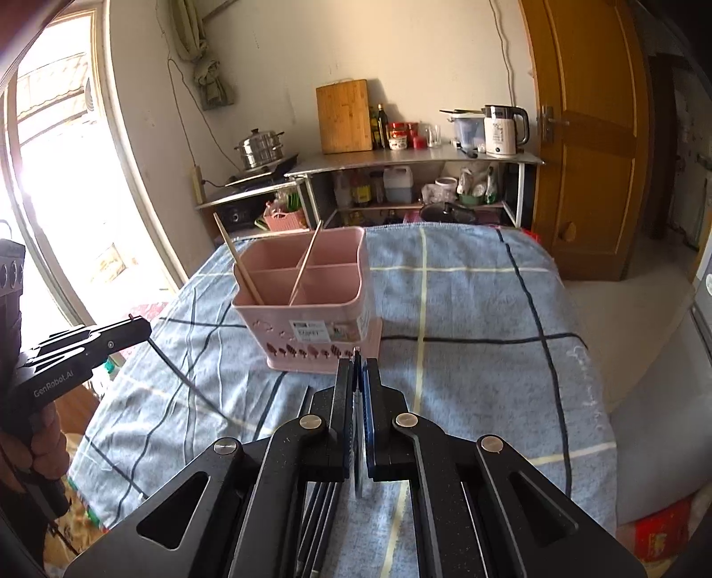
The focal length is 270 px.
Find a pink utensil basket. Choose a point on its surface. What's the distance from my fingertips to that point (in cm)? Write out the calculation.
Where the fingertips would meet: at (356, 374), depth ≈ 12.9 cm
Pink utensil basket: at (329, 318), depth ≈ 26.4 cm
Forward = object depth − fingertip depth = 26.4 − 12.9 = 13.5 cm
Right of the fingertips ≈ -2.4 cm
Down from the fingertips ≈ -1.8 cm
Total distance = √(forward² + right² + down²) = √(13.5² + (-2.4)² + (-1.8)²) = 13.8 cm
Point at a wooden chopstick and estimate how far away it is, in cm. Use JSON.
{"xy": [253, 291], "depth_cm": 31.4}
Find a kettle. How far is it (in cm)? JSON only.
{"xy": [500, 125], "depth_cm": 84.0}
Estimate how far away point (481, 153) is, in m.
0.99
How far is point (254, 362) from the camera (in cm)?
35.6
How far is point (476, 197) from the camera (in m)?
1.33
